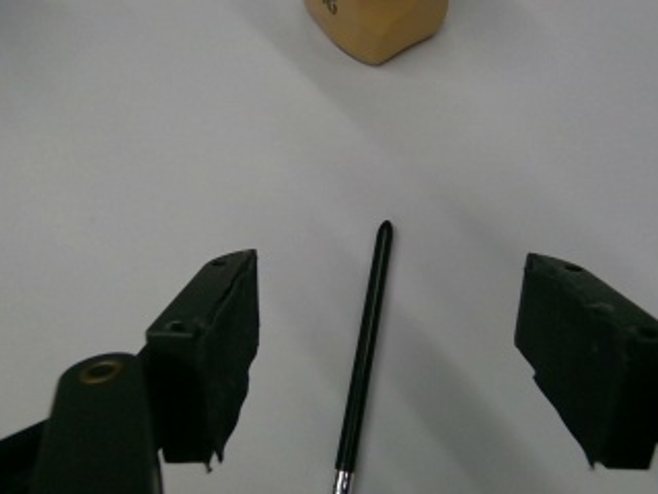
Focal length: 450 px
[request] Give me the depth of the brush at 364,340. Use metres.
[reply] 0.180
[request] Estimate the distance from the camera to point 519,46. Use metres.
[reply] 0.238
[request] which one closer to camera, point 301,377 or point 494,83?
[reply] point 301,377
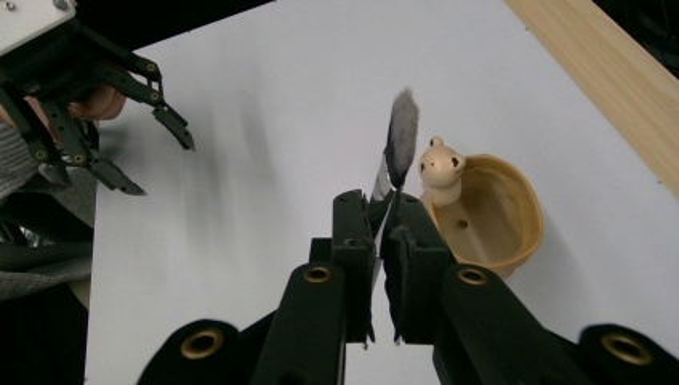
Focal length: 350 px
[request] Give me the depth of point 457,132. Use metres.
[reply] 0.333
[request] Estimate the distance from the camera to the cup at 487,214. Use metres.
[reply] 0.275
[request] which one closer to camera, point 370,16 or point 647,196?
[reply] point 647,196
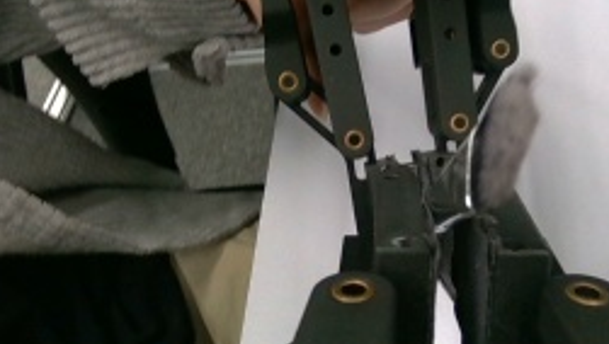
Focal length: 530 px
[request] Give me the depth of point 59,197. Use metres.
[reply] 0.388
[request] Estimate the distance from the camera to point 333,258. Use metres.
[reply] 0.263
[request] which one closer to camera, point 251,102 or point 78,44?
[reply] point 78,44
